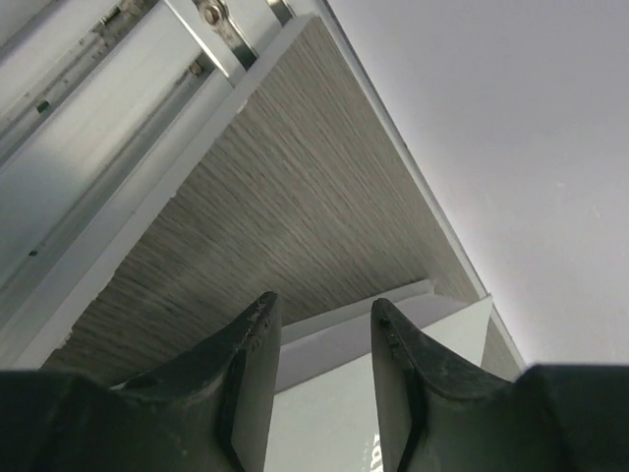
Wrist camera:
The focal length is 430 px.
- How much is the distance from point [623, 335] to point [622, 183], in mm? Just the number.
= 205
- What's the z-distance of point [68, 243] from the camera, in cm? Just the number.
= 13.8
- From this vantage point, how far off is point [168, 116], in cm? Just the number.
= 15.2
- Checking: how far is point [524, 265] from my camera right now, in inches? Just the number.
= 12.9
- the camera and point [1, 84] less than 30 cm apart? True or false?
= true
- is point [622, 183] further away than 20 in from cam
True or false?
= false
